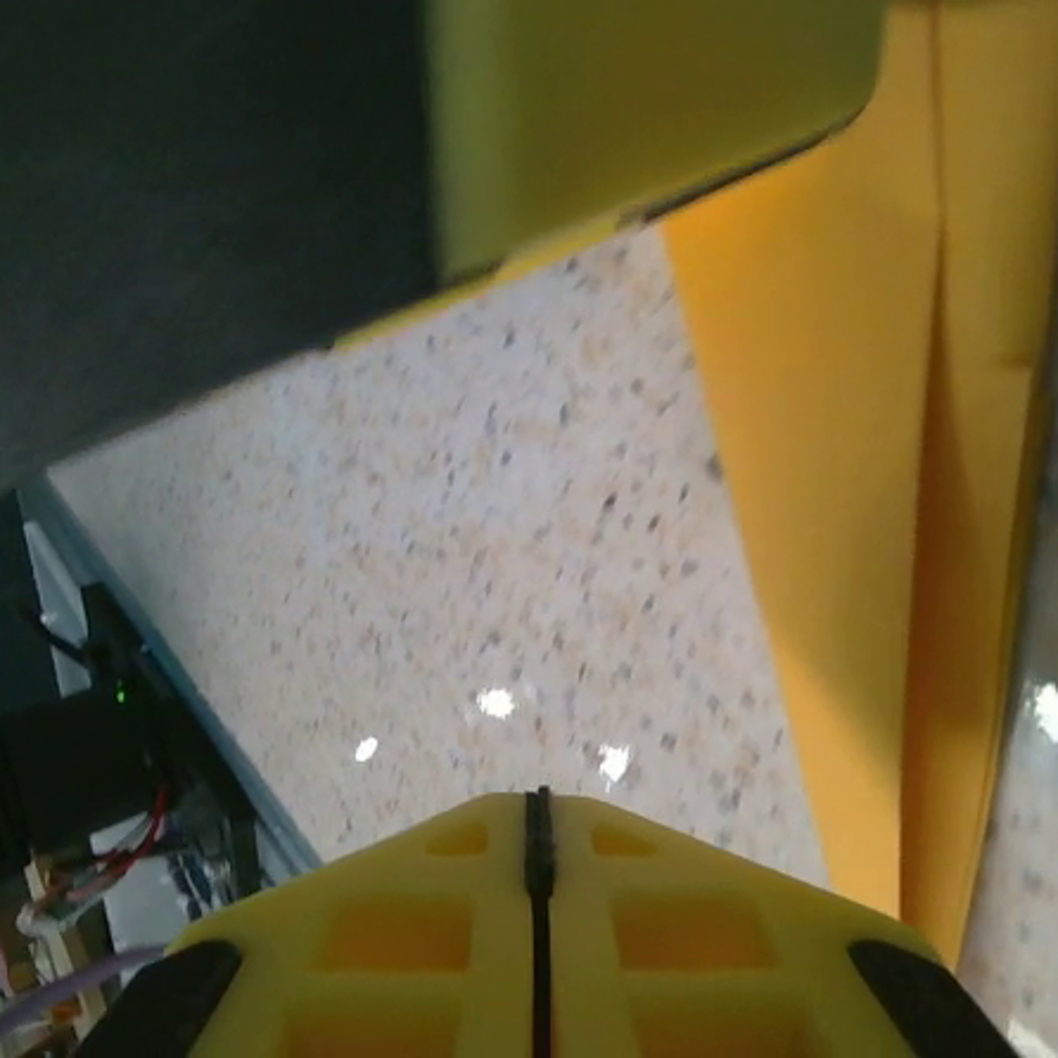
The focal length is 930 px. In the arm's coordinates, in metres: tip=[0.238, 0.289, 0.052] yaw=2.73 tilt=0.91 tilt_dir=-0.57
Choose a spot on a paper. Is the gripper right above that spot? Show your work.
Paper: pixel (881, 513)
Going straight down, the gripper lands at: (802, 701)
Error right in the picture ≈ 0.009 m
Error up in the picture ≈ 0.028 m
Picture right, in the arm's axes = (cos(yaw), sin(yaw)) = (cos(2.73), sin(2.73)) = (-0.916, 0.400)
Picture up, in the arm's axes = (-sin(yaw), cos(yaw)) = (-0.400, -0.916)
Move = error right × picture right + error up × picture up = 0.009 × (-0.916, 0.400) + 0.028 × (-0.400, -0.916) = (-0.019, -0.022) m
New position = tip + move = (0.238, 0.289) + (-0.019, -0.022) = (0.219, 0.267) m
Length of the move = √((-0.019)² + (-0.022)²) = 0.029 m
Lined up (within 0.02 m)? 0.029 ≥ 0.02, so no
